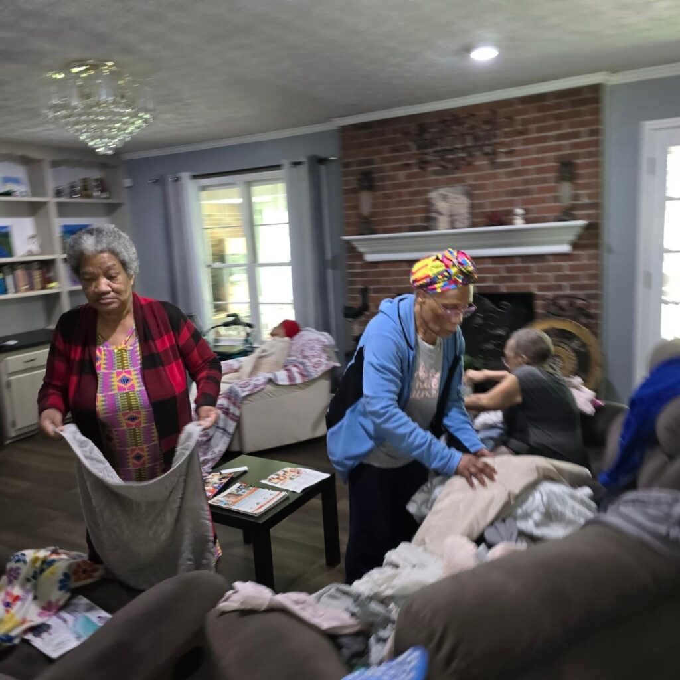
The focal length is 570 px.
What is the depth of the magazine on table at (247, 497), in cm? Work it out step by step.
Edges: (208, 503), (287, 495)
Real size ≈ 29.9 cm
Size in pixels = √((287 − 208)² + (503 − 495)²) = 79 px
Distance from the camera = focal length × real size ÷ size in pixels = 570 × 29.9 ÷ 79 = 215.7 cm
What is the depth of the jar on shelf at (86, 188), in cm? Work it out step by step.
Edges: (85, 177), (87, 198)
Real size ≈ 20.2 cm
Size in pixels = √((87 − 85)² + (198 − 177)²) = 21 px
Distance from the camera = focal length × real size ÷ size in pixels = 570 × 20.2 ÷ 21 = 548.3 cm
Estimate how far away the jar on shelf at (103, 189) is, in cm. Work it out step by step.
Edges: (102, 177), (102, 199)
Real size ≈ 21.8 cm
Size in pixels = 199 − 177 = 22 px
Distance from the camera = focal length × real size ÷ size in pixels = 570 × 21.8 ÷ 22 = 564.8 cm
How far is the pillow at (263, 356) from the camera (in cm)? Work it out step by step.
Edges: (241, 378), (289, 338)
Real size ≈ 44.7 cm
Size in pixels = √((289 − 241)² + (378 − 338)²) = 62 px
Distance from the camera = focal length × real size ÷ size in pixels = 570 × 44.7 ÷ 62 = 411.0 cm
